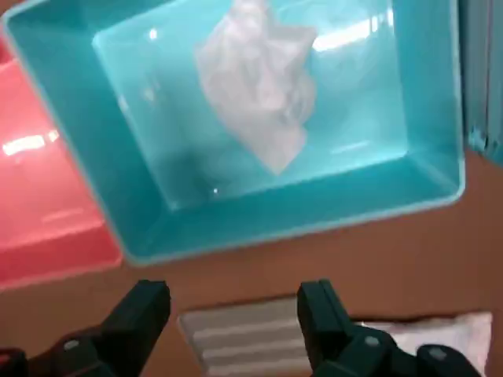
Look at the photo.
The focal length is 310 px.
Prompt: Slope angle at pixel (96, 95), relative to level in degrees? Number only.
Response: 79

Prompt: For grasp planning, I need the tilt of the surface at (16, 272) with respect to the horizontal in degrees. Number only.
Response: 88

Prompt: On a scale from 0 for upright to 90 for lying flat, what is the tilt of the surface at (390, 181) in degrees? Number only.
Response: 5

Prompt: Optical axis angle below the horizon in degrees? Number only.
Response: 67

